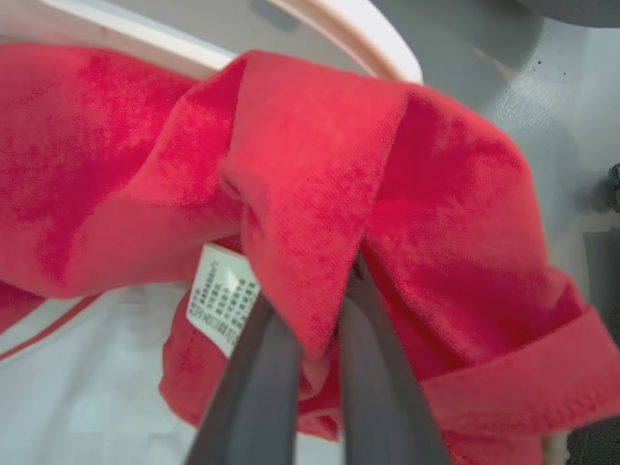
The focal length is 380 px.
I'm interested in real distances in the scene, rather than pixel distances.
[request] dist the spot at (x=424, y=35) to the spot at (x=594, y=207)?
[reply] 0.230 meters
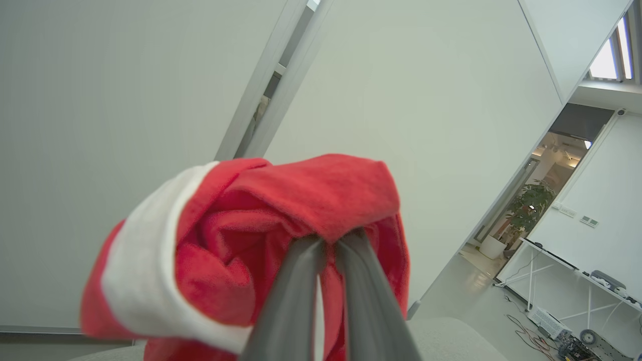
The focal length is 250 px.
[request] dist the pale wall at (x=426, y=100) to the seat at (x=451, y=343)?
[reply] 0.641 meters
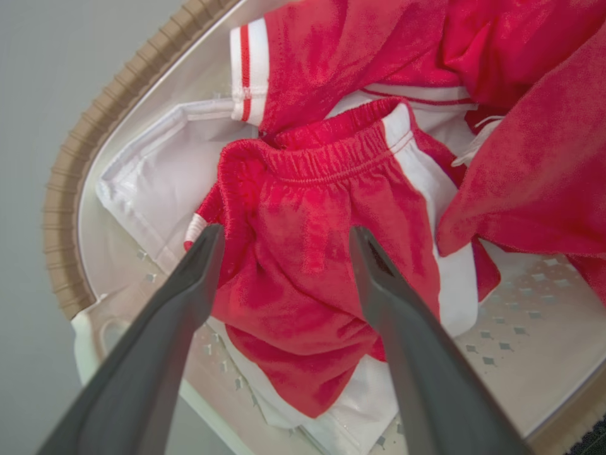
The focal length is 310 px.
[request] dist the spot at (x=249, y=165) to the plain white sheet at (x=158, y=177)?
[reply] 0.048 meters
